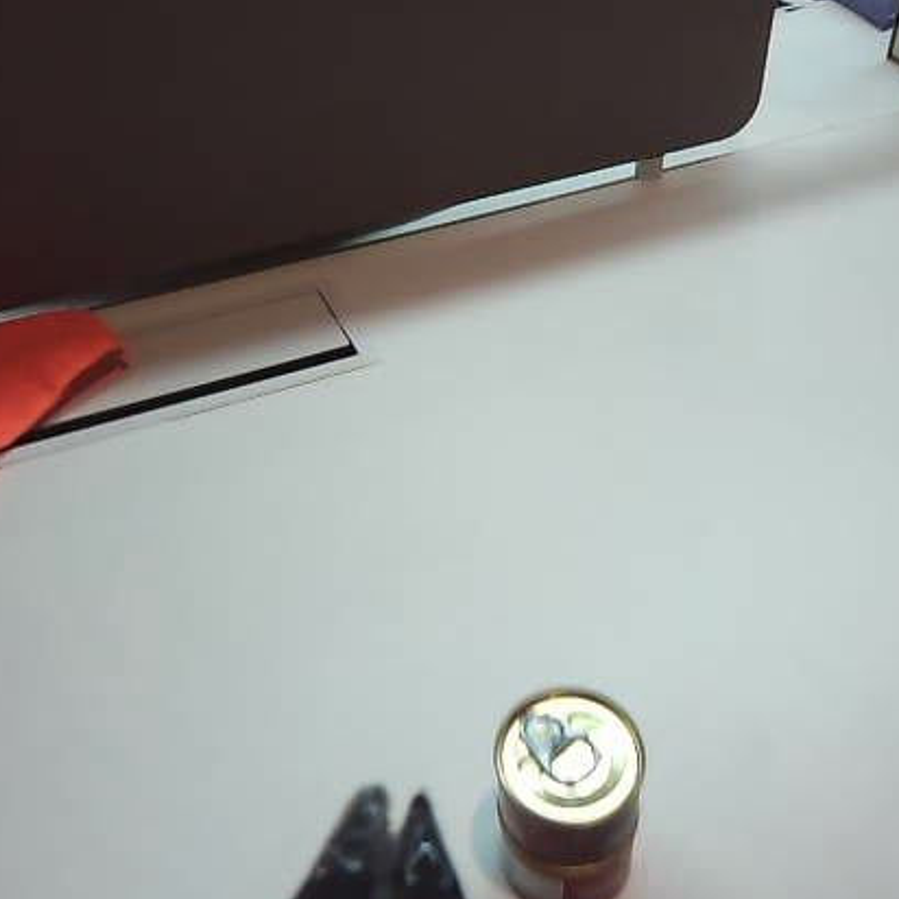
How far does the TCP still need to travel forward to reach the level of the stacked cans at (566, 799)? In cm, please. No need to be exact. 17 cm
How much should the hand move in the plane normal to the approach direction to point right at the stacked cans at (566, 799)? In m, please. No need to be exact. right: 0.03 m; down: 0.19 m
